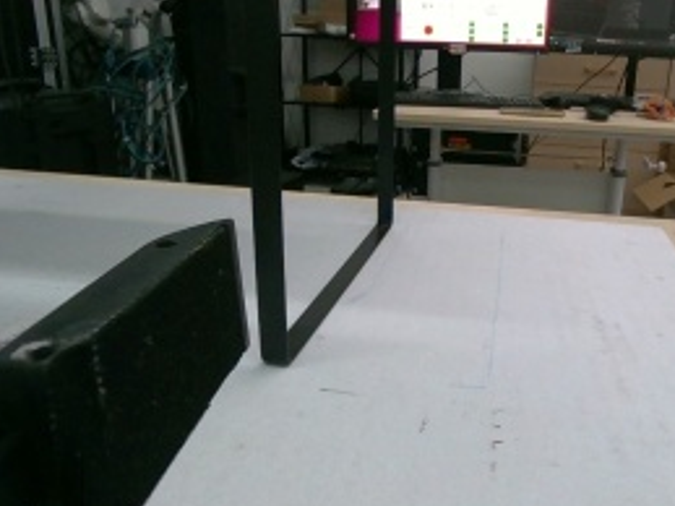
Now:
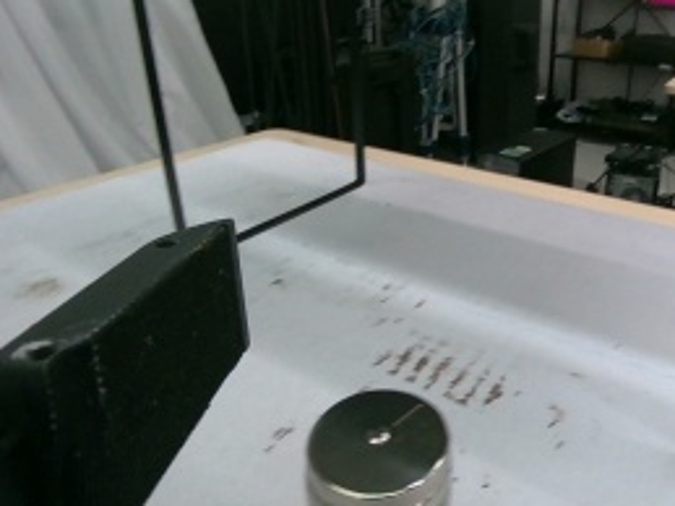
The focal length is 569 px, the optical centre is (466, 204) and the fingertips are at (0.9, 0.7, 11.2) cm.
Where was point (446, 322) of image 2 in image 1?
[5, 301]
